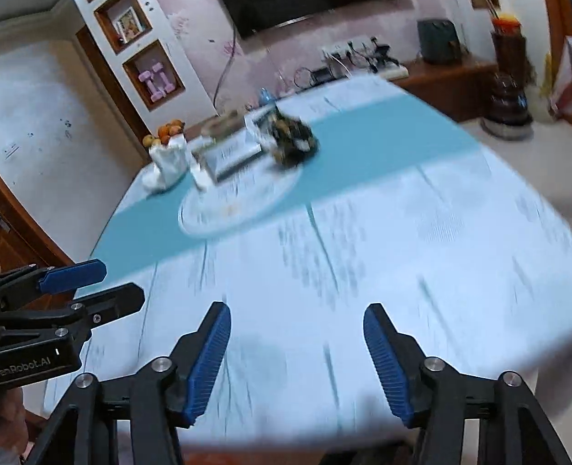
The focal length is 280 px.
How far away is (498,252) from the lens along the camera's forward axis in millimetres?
196

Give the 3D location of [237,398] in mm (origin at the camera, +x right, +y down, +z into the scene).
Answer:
(-41, 134, 199)

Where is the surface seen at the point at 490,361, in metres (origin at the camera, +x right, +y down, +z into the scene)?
(0.145, 0.091, 0.145)

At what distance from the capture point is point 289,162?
1.346ft

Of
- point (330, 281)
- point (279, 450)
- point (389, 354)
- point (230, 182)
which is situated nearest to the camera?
point (389, 354)

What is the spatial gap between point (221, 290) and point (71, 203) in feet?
8.760

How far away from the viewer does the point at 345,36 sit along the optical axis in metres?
1.552

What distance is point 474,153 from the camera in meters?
0.286

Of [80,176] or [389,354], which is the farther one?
[80,176]

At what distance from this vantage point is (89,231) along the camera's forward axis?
7.362ft

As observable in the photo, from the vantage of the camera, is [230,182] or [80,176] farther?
[80,176]

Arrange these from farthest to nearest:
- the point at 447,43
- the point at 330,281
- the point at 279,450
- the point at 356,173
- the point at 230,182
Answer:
the point at 447,43
the point at 230,182
the point at 356,173
the point at 330,281
the point at 279,450

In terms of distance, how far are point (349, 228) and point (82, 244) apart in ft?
8.915

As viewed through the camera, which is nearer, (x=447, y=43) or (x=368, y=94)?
(x=368, y=94)

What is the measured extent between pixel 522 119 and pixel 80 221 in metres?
3.605

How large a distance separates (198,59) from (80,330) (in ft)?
6.732

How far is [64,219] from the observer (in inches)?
78.01

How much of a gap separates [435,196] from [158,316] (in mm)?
333

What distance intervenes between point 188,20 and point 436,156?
1.958 metres

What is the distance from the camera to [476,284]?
0.188m

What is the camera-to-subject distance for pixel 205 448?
181mm

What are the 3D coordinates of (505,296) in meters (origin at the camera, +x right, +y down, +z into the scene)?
(0.174, 0.050, 0.170)

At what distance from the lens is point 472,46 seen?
4.676 ft
